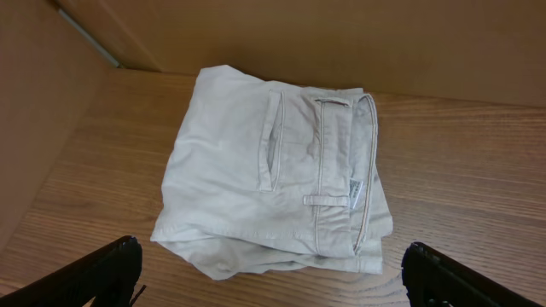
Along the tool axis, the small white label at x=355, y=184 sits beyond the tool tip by 0.226m.
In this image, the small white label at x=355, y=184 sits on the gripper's right.
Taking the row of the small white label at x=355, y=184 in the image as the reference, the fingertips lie below it.
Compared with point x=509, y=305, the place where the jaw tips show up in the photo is higher.
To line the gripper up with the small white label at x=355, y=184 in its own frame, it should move 0.103m to the right and 0.115m down.
